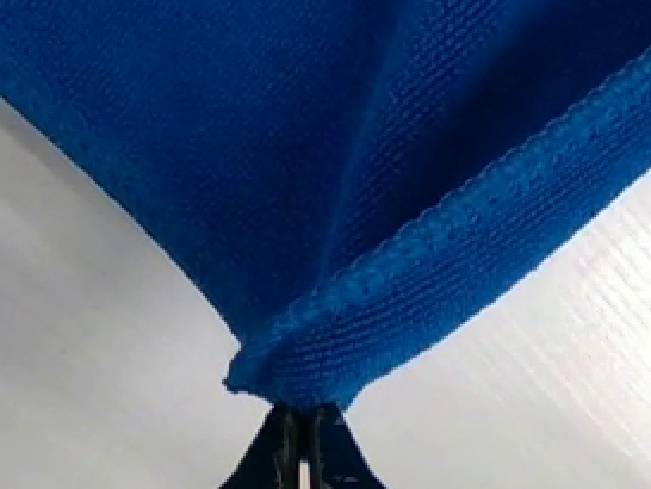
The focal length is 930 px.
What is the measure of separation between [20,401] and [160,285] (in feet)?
0.143

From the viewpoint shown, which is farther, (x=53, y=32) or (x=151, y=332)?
(x=151, y=332)

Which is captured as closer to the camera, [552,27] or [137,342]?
[552,27]

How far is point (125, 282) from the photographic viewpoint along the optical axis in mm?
200

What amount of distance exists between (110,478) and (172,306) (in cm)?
5.0

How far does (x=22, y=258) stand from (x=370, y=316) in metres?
0.087

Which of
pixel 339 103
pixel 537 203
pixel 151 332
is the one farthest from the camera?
pixel 151 332

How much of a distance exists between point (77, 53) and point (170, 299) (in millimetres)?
59

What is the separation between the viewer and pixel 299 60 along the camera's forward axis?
6.73 inches

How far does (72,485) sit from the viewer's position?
22.1 centimetres

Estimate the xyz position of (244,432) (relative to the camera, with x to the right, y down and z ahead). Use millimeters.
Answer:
(-20, 45, 223)

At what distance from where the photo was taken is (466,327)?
0.220 meters

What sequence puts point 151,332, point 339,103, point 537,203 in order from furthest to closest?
point 151,332
point 339,103
point 537,203

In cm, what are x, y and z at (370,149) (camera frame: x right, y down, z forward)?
(0.8, -1.7, 16.4)

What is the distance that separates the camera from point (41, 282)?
0.196m

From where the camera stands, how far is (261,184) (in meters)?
0.174

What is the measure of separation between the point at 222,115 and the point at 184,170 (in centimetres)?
1.2

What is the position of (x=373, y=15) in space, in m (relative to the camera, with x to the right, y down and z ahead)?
(0.008, -0.041, 0.168)

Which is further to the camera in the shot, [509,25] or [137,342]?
[137,342]

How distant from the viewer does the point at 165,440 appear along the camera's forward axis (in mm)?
220

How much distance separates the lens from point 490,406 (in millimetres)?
231

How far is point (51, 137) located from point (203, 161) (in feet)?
0.095

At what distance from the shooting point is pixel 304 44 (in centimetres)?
17.1
